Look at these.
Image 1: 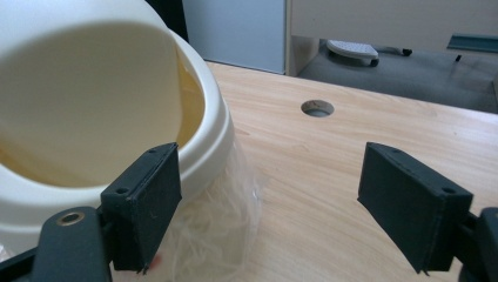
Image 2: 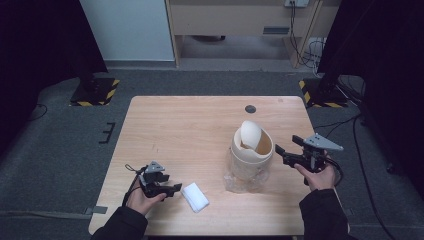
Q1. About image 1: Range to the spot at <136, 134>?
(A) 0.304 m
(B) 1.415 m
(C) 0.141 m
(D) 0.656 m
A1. C

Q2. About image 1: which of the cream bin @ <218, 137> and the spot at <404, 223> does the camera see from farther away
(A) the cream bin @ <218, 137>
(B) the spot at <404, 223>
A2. A

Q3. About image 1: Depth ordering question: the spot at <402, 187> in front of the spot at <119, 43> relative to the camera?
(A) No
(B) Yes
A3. B

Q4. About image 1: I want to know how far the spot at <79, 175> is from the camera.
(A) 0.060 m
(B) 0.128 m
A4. B

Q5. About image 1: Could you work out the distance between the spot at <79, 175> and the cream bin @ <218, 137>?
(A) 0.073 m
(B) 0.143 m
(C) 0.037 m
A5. A

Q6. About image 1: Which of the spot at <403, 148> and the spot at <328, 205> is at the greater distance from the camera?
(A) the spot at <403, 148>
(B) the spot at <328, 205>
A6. A

